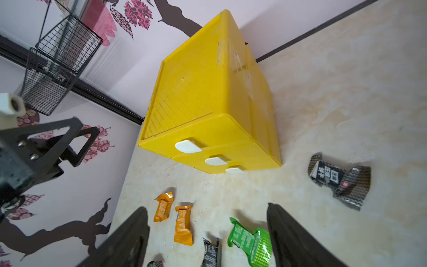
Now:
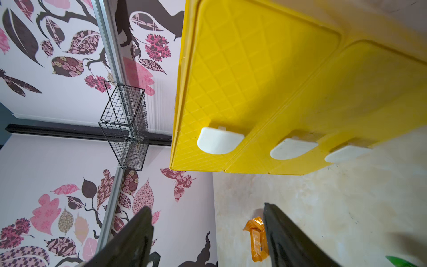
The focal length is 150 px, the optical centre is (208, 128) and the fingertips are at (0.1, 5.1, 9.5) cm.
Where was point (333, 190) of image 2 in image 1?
[221, 186]
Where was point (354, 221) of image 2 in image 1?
[223, 203]
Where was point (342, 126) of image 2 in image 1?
[238, 159]
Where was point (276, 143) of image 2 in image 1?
[210, 156]
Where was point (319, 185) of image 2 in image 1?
[216, 181]
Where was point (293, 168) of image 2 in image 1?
[208, 169]
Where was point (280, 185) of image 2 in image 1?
[193, 175]
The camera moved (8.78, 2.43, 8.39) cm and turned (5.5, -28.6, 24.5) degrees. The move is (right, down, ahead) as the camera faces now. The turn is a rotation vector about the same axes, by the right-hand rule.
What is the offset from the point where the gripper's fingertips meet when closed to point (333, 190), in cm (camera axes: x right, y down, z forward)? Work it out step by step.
Match in image 1: (221, 186)
Lens distortion: small, but non-square pixels can throw off triangulation
Depth by eye ~ 21.1 cm
Right of the camera ~ 17.8 cm
Down from the camera ~ 8.2 cm
From the fingertips = (right, down, depth) - fingertips = (17.8, 8.2, 21.1) - (0.1, 5.1, 9.5) = (17.7, 3.1, 11.6) cm
Between the fingers? no
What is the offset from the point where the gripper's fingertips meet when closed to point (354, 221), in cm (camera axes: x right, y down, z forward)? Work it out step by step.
Match in image 1: (223, 203)
Lens distortion: small, but non-square pixels can throw off triangulation
Depth by eye ~ 18.5 cm
Right of the camera ~ 18.1 cm
Down from the camera ~ 10.8 cm
From the fingertips = (right, down, depth) - fingertips = (18.1, 10.8, 18.5) - (0.1, 5.1, 9.5) = (18.0, 5.7, 9.0) cm
Between the fingers? no
